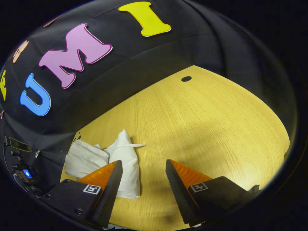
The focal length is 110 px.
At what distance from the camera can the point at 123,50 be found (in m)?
0.412

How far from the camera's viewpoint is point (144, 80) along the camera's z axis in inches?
23.65

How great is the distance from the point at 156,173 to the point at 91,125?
26.88 inches

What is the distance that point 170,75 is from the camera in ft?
2.001

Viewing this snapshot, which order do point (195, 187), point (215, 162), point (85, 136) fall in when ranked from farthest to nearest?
point (85, 136)
point (215, 162)
point (195, 187)

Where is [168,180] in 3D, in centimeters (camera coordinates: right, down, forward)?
(4.1, 18.3, 20.8)

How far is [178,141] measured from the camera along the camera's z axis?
0.924 ft

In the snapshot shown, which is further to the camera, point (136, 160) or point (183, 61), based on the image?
point (183, 61)

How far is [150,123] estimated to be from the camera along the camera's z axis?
394 millimetres

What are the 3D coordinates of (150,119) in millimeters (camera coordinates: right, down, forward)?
(-12, 17, 413)

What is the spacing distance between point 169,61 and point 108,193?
678 mm

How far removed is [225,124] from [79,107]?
2.607 feet

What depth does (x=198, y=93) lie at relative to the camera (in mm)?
383

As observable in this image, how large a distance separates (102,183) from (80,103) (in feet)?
2.208

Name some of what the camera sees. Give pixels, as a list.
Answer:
- blue light [27,174]
- trousers [111,160]

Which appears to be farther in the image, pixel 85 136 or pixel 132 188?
pixel 85 136

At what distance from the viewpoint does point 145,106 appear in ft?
1.647

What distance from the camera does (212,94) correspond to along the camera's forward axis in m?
0.341
